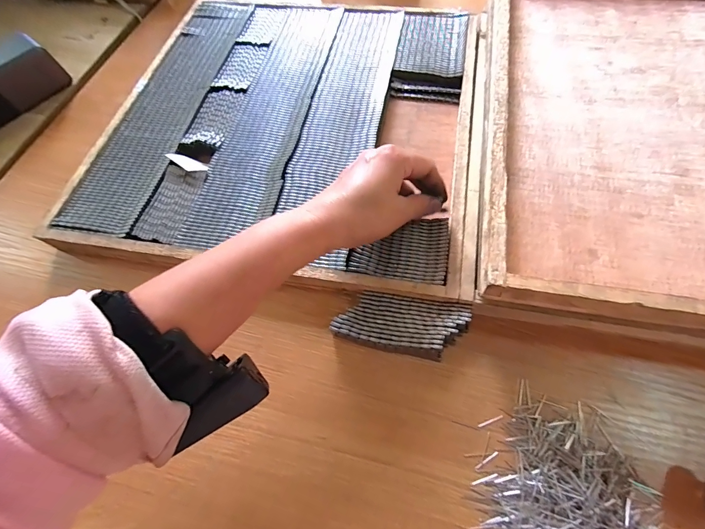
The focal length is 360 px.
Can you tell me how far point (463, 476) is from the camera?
0.848 ft

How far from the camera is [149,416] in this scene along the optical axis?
0.194 m

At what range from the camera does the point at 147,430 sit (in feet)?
0.650

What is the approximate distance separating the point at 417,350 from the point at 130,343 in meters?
0.192

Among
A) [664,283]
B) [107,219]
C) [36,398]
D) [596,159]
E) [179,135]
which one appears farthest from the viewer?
[179,135]

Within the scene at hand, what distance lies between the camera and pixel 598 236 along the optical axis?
251 mm

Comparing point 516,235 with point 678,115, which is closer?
point 516,235

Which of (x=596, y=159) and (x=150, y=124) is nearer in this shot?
(x=596, y=159)

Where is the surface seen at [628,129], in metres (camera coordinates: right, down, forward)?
(0.236, -0.115, 0.284)

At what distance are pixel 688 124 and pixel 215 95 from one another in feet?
1.559

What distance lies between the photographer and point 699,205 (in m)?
0.251

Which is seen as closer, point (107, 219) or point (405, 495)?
point (405, 495)

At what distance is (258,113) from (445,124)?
0.699 ft

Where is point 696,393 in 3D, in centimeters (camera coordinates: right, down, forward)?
(26.2, 9.7, 26.1)

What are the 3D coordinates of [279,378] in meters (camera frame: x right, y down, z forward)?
(-0.058, 0.091, 0.300)

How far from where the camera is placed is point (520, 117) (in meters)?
0.303

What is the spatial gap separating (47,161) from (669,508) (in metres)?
0.693

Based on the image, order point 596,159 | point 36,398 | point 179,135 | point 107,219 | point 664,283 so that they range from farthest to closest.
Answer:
point 179,135, point 107,219, point 596,159, point 664,283, point 36,398

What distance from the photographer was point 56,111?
47.0cm

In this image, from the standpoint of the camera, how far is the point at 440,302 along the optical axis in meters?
0.294

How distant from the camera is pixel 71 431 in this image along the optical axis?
7.27 inches

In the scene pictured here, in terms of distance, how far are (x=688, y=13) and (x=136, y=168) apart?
603mm

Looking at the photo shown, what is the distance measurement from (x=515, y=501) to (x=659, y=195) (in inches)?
9.77
